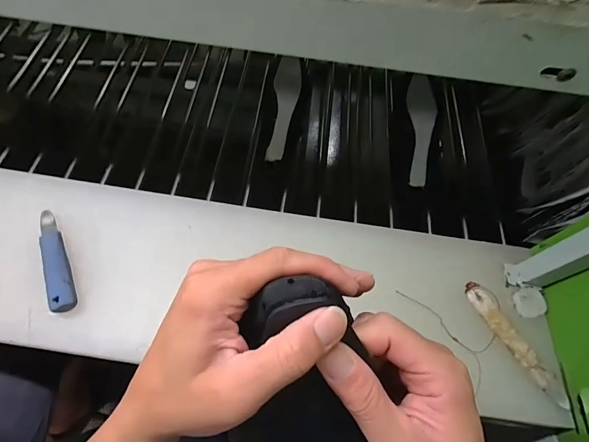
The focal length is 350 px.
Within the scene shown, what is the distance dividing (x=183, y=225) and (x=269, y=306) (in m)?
0.35

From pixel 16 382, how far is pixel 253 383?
55.0 centimetres

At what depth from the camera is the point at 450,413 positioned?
0.20m

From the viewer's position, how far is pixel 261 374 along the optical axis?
6.54 inches

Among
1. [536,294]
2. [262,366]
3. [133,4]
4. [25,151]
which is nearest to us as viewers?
[262,366]

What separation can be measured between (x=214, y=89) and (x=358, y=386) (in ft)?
2.23

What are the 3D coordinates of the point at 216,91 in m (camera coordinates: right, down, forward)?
(-0.171, -0.278, 0.731)

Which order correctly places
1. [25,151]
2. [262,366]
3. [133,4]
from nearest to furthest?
1. [262,366]
2. [133,4]
3. [25,151]

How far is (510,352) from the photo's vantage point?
1.546 feet

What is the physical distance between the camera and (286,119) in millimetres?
629

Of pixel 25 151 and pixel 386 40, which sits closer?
pixel 386 40

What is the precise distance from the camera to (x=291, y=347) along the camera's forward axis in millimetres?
169

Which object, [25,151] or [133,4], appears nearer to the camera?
[133,4]

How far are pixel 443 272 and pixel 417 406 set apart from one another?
0.35 metres

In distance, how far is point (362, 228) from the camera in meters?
0.58

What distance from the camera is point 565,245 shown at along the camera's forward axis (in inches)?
18.44

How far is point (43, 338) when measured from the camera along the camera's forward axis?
1.303 feet

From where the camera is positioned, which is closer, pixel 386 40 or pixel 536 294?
pixel 386 40

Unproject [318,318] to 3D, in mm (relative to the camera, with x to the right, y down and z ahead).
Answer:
(12, 51, 182)

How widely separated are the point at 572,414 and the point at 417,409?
37.5 cm

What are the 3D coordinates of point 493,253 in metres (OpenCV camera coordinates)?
(0.302, 0.050, 0.560)

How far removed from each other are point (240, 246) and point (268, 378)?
14.94 inches

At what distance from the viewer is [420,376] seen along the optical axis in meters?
0.20
